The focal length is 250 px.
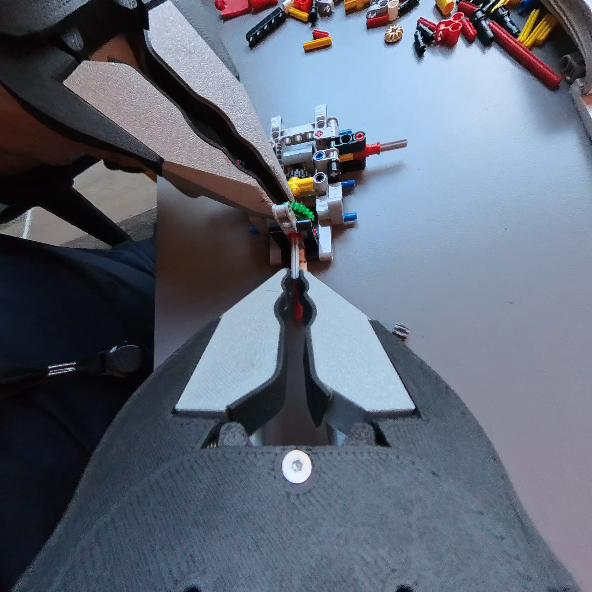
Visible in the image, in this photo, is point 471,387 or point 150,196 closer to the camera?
point 471,387

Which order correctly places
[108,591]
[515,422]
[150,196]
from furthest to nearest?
1. [150,196]
2. [515,422]
3. [108,591]

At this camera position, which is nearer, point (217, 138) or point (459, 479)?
point (459, 479)

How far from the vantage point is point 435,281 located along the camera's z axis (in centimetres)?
13.8

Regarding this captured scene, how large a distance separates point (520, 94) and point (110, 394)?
35.9cm

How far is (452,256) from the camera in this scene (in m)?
0.14

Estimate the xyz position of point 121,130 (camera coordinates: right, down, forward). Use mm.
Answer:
(-74, -69, 104)

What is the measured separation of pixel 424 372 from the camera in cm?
7.5

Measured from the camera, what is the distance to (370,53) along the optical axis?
0.618 feet

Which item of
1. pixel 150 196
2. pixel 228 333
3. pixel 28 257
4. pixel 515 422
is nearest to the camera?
pixel 228 333

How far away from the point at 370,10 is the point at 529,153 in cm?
16.3

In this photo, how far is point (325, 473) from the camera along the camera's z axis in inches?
1.93

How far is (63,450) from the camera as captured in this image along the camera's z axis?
181 mm

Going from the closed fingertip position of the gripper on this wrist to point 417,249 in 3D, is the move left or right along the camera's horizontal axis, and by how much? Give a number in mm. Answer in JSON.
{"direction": "right", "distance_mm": 71}

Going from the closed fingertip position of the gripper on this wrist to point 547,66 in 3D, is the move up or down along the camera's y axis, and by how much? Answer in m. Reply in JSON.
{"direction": "up", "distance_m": 0.116}

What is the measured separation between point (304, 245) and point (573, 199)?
0.461ft

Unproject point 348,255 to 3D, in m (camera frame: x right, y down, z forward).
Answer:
(0.033, -0.026, 0.157)

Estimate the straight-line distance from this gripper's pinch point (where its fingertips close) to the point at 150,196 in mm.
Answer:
1463

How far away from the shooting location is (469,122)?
0.15 m

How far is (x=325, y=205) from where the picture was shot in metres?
0.15

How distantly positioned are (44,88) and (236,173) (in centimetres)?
7.4

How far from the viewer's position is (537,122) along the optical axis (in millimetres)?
141

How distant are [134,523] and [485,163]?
20.7cm

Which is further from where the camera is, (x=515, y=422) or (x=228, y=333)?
(x=515, y=422)

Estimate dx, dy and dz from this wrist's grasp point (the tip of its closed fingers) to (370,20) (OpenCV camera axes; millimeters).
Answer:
(57, -196, 37)

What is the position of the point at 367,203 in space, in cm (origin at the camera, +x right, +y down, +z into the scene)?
(4.7, -6.0, 16.1)

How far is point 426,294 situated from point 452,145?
0.10 metres
